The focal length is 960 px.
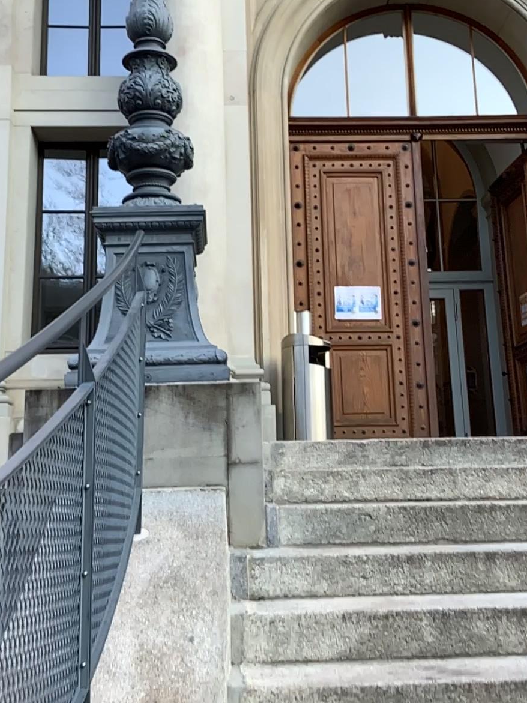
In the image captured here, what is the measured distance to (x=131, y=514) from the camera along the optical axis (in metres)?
2.54

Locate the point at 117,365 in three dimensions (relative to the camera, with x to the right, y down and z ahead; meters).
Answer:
(-0.36, 0.03, 2.41)

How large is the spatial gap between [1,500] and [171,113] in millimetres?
2712

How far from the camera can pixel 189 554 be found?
10.1 feet

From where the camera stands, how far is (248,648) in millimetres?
2739

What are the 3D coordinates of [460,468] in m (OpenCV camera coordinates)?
(0.79, 0.47, 3.90)

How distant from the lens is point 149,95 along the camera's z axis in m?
4.07

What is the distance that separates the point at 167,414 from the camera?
3.56m

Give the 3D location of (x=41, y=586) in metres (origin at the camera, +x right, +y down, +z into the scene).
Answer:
(-0.43, 0.45, 1.92)

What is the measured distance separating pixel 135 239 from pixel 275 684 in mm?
1932

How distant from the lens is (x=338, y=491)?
12.1 feet

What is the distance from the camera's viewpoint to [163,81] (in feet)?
13.5

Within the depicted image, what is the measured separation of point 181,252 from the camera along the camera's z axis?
3.93 m

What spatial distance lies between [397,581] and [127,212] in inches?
71.8

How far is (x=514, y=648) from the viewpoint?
109 inches
